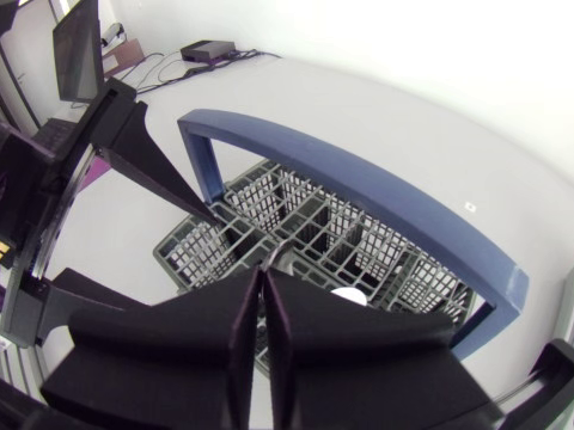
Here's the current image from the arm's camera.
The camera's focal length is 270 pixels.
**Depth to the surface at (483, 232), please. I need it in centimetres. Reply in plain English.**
The camera is separated from the surface at (483, 232) by 31cm.

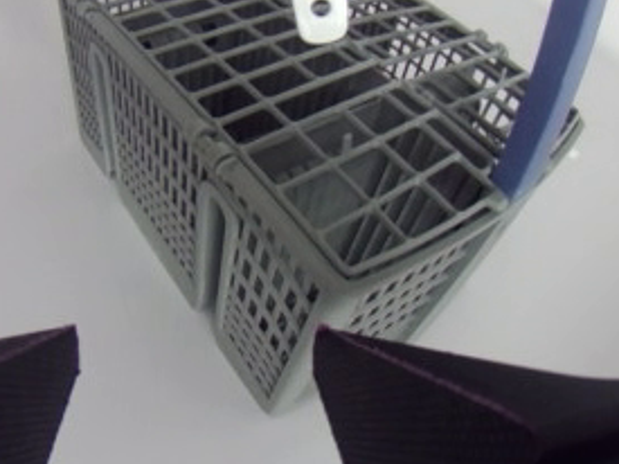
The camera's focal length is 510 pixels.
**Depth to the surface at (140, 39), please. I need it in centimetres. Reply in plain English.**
The camera is separated from the surface at (140, 39) by 17cm.

